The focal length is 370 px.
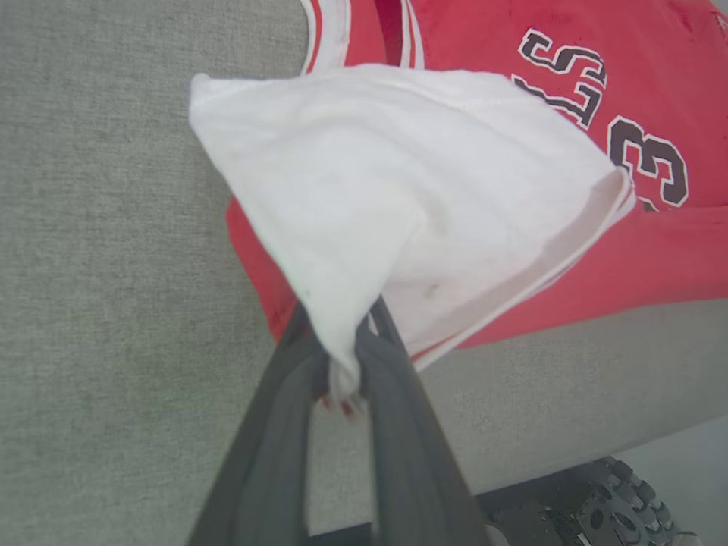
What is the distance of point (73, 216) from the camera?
129 mm

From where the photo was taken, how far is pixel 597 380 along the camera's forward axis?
0.231 m

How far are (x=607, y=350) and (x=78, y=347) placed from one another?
27.1 centimetres

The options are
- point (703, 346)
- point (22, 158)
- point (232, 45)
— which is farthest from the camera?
point (703, 346)

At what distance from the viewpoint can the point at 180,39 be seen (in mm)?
146

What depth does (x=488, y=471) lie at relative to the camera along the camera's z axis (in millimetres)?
206

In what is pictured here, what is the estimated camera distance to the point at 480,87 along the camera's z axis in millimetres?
155

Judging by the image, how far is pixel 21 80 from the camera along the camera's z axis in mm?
125

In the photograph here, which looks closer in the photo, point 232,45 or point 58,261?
point 58,261

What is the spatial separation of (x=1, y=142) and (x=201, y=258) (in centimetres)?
8.0

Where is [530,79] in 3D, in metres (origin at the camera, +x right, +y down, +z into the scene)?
(0.093, -0.109, 0.204)

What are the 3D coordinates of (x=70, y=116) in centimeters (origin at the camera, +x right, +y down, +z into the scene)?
(-10.9, -5.8, 13.0)

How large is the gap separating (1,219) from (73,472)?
0.094 metres

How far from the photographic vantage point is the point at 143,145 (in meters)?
0.138

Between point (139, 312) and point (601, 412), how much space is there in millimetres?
266

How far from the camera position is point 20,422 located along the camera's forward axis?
0.124m

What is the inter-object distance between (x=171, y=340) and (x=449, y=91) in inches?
5.83

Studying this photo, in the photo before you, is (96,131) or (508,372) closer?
(96,131)

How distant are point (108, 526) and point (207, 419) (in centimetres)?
5.3

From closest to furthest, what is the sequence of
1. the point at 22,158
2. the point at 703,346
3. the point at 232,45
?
the point at 22,158 → the point at 232,45 → the point at 703,346

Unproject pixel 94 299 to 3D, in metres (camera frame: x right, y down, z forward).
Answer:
(-0.098, 0.009, 0.131)

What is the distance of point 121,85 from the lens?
13.7 cm

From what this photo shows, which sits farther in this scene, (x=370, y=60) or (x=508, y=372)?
(x=508, y=372)
